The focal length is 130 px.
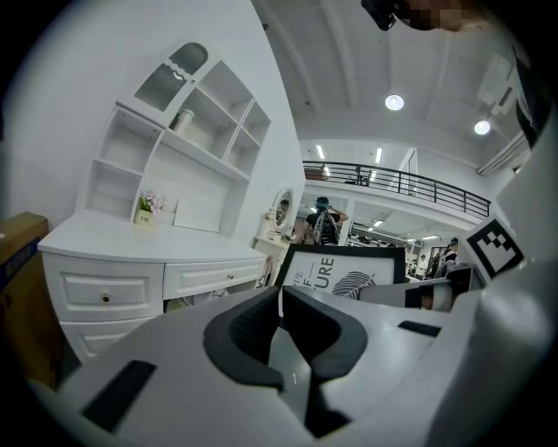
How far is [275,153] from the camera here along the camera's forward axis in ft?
5.205

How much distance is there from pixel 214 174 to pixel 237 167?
0.232 meters

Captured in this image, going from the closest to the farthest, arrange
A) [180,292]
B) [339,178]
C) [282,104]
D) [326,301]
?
[326,301] < [180,292] < [282,104] < [339,178]

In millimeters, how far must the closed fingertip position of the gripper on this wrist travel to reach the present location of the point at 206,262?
482

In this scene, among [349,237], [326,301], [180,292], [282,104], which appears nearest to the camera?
[326,301]

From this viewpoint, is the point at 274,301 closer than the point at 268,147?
Yes

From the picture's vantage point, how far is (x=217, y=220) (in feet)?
3.605

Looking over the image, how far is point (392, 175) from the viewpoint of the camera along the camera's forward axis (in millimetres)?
3393

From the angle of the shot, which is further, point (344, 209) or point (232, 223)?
point (344, 209)

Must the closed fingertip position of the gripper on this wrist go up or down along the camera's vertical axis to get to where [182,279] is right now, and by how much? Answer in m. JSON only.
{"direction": "down", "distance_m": 0.150}

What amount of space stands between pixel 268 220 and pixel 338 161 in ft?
14.892

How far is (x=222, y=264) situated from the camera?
0.548 m

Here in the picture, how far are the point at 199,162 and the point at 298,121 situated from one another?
504.7 cm

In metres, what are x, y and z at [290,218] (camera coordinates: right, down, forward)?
(0.218, -0.082, 2.333)

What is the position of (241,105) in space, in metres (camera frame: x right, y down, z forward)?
(-0.306, -0.968, 0.843)

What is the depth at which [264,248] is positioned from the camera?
1558mm

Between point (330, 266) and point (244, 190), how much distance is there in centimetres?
97.9

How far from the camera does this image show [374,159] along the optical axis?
12.982 feet

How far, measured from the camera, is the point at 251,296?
3.45 inches

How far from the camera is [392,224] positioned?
4230 mm

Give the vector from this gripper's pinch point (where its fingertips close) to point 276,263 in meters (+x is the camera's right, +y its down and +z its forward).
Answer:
(-0.027, 0.393, 1.324)

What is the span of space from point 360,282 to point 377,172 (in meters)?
4.970

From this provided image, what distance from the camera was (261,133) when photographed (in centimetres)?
106.7

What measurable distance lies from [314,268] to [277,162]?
172.6 centimetres

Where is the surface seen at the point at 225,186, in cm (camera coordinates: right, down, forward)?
(-47.5, -33.1, 110.9)

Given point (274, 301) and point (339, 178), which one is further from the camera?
point (339, 178)

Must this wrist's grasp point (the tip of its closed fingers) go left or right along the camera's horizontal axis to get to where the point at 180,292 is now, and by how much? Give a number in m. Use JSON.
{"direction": "left", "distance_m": 0.371}
